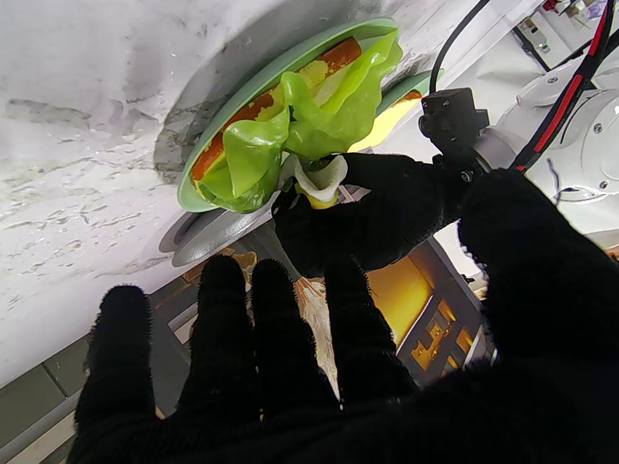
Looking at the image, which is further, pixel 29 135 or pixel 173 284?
pixel 173 284

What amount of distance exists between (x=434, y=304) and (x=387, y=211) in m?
1.029

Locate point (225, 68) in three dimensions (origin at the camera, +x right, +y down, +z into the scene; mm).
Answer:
(-40, -77, 163)

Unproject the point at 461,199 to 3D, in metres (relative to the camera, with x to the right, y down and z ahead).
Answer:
(0.116, -0.025, 0.280)

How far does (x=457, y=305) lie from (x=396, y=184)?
1.185 metres

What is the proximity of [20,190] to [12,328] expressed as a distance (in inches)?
7.94

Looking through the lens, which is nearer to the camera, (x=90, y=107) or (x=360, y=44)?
(x=90, y=107)

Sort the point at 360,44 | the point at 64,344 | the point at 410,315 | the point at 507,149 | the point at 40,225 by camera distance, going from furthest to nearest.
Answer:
1. the point at 410,315
2. the point at 64,344
3. the point at 507,149
4. the point at 360,44
5. the point at 40,225

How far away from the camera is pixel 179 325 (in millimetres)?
604

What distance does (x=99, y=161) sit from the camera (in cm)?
15.6

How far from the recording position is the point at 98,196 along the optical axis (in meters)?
0.182

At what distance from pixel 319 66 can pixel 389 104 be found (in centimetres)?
26.3

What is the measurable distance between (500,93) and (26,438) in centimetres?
216.9

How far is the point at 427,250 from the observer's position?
4.292 ft

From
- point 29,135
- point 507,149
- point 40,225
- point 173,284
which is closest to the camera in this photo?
point 29,135

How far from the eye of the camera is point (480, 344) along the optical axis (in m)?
1.312

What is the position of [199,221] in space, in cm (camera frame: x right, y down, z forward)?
(-11.1, -1.1, 35.0)

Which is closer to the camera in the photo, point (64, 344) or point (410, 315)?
point (64, 344)

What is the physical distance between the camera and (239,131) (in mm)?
179

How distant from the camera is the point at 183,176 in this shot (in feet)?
0.603

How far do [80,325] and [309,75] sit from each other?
1.344ft

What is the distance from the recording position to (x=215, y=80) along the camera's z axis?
0.166 metres

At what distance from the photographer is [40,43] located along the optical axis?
0.090 meters
